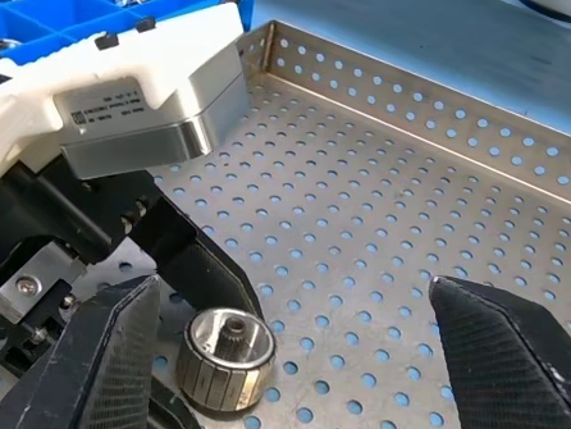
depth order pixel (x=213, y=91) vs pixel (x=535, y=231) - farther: pixel (x=535, y=231)
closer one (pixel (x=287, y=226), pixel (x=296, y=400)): pixel (x=296, y=400)
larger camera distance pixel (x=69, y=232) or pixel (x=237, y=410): pixel (x=237, y=410)
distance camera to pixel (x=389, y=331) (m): 0.231
